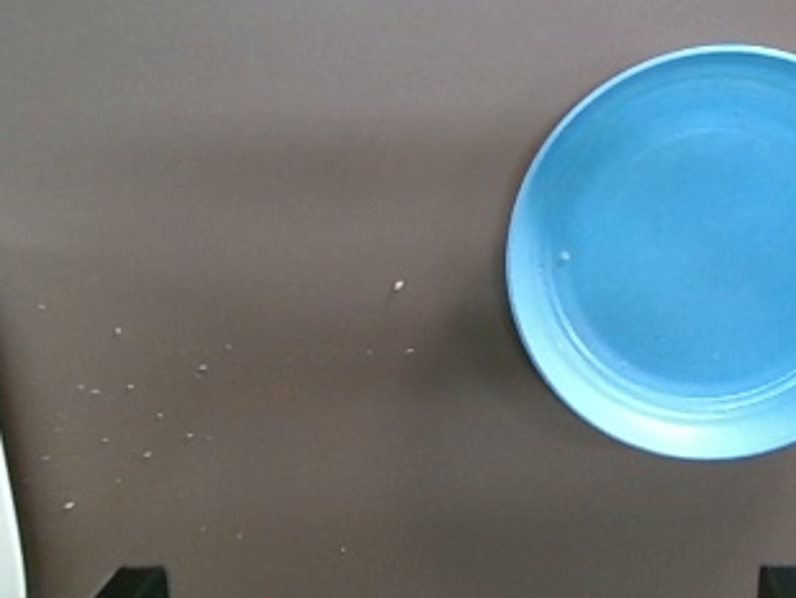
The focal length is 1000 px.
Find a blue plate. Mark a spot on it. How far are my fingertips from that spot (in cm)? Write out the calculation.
Where the fingertips would meet: pixel (467, 587), depth ≈ 16.4 cm
Blue plate: pixel (717, 265), depth ≈ 48.1 cm
Ahead = object depth − fingertip depth = 48.1 − 16.4 = 31.7 cm
Right of the fingertips ≈ 10.1 cm
Down from the fingertips ≈ -3.6 cm
Total distance = √(ahead² + right² + down²) = √(31.7² + 10.1² + (-3.6)²) = 33.5 cm
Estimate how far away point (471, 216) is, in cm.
47.3
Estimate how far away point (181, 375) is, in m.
0.481
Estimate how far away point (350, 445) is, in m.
0.494
